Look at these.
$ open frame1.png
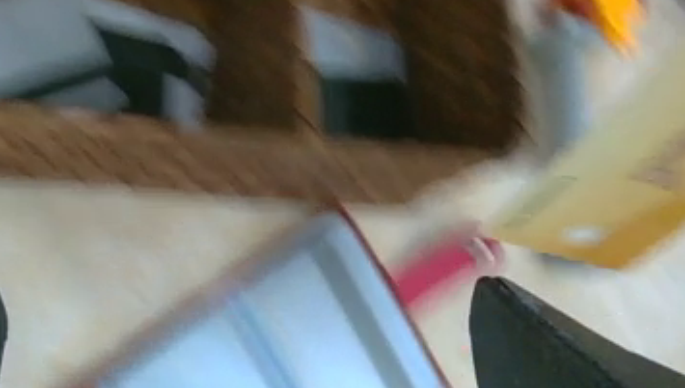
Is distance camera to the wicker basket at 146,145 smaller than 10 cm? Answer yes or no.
no
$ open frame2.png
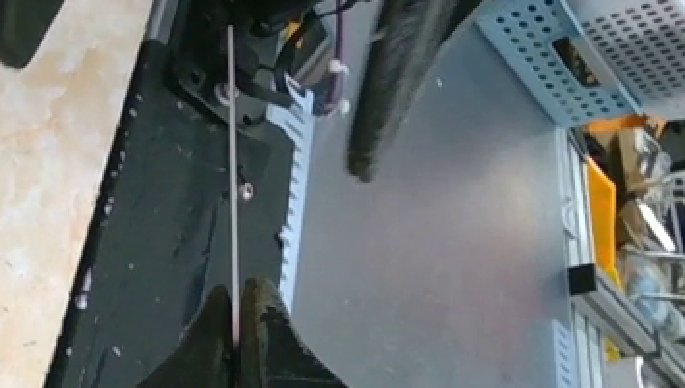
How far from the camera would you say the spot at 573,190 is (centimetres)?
Around 92.2 cm.
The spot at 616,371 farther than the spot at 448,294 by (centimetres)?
23.2 cm, approximately.
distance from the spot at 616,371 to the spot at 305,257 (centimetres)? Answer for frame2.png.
Roughly 48.5 cm in a straight line.
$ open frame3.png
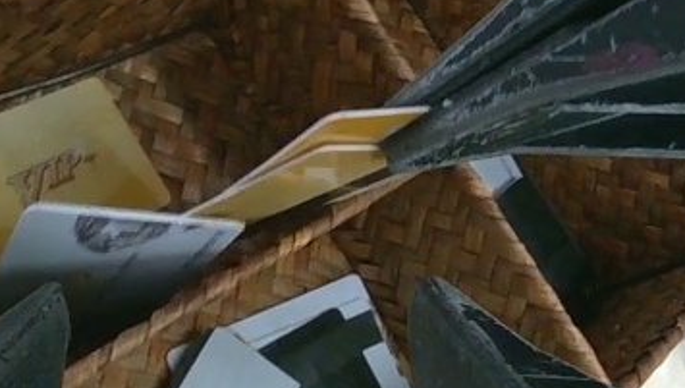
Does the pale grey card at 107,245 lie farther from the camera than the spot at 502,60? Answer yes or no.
yes
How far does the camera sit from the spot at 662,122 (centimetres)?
I'd say 18.1 cm.
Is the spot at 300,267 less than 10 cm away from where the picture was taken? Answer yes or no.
no
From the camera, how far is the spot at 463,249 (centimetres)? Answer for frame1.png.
43.0 cm, roughly.
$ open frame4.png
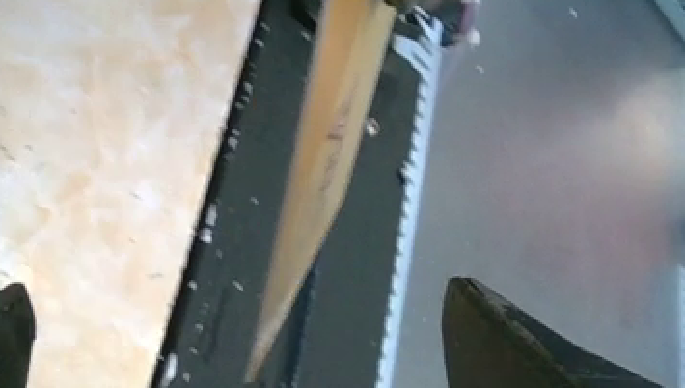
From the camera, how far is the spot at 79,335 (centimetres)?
I'd estimate 28.9 cm.
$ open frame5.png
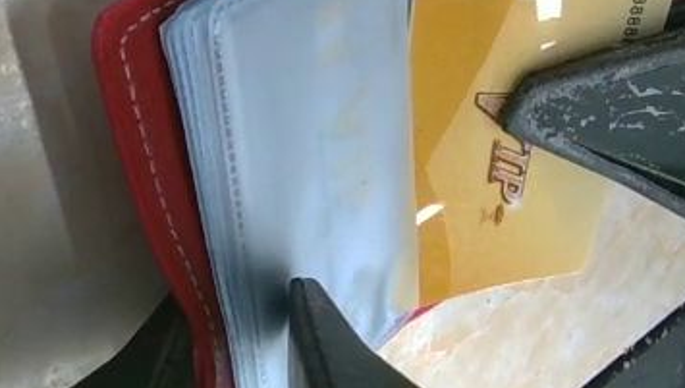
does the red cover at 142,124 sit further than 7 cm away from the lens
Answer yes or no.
yes
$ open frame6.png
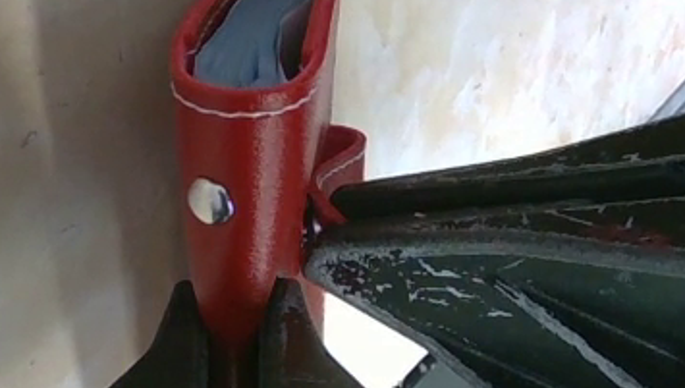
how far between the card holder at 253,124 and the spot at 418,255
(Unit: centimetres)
Somewhere around 4.9 cm.
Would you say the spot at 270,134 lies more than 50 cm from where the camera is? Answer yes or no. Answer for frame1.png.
no
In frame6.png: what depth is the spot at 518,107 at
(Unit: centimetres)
Roughly 29.6 cm.
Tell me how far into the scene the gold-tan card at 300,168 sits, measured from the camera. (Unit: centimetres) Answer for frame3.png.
18.1 cm, roughly.
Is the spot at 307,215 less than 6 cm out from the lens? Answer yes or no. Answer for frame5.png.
no
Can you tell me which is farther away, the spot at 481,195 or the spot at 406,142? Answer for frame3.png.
It would be the spot at 481,195.
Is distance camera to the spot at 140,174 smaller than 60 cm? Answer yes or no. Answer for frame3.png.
yes
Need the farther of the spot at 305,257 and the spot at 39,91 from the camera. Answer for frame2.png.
The spot at 305,257 is the more distant one.
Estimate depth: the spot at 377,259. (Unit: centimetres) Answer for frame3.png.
Its depth is about 31.8 cm.
